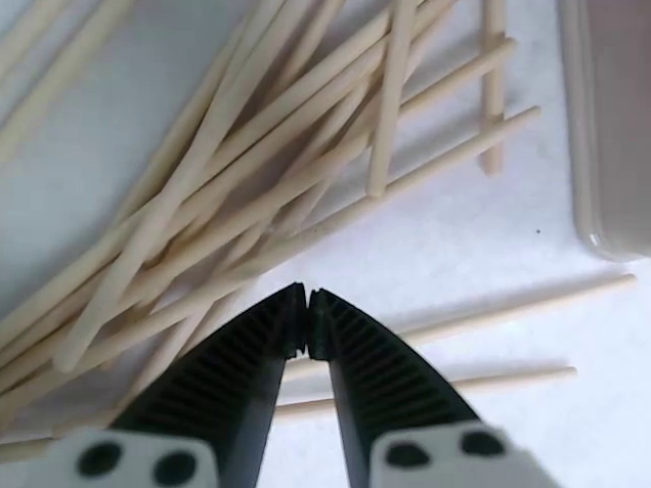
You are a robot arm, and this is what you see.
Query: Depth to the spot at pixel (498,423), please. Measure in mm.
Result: I'd estimate 167 mm.
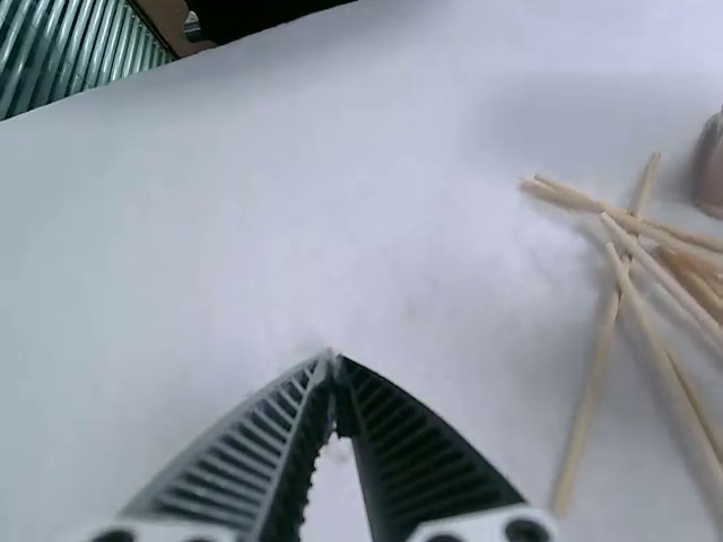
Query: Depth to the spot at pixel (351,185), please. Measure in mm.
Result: I'd estimate 340 mm.
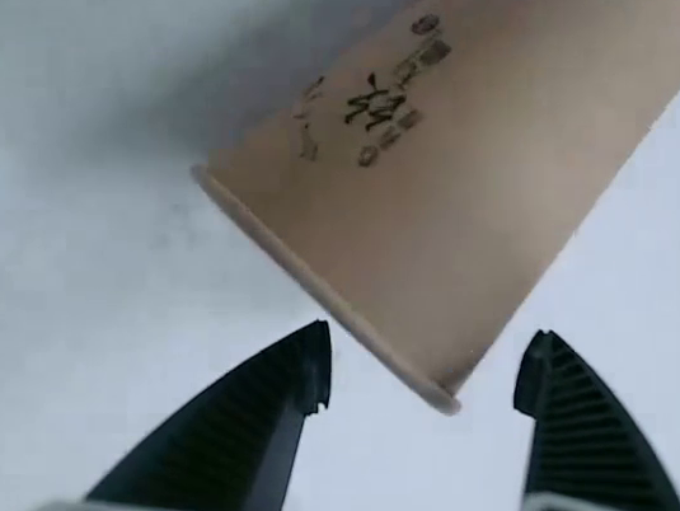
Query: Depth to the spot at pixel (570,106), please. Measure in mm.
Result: I'd estimate 115 mm.
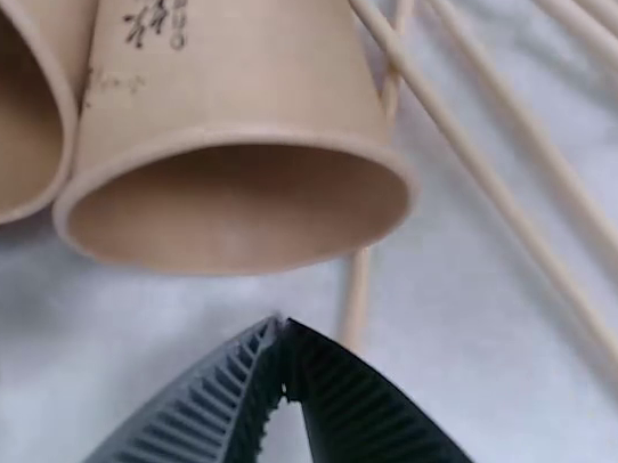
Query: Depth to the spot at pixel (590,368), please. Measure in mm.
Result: I'd estimate 128 mm.
